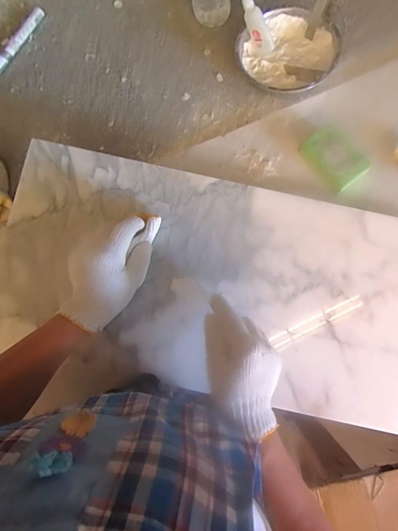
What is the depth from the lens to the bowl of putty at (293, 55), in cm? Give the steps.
Edge pixels: (234, 49), (340, 49)
Actual size across the view ≈ 17.4 cm
Apparent size = 340 - 234 = 106 px
Focal length ≈ 320 px
Depth = focal length × actual size / apparent size = 320 × 17.4 / 106 = 52.5 cm
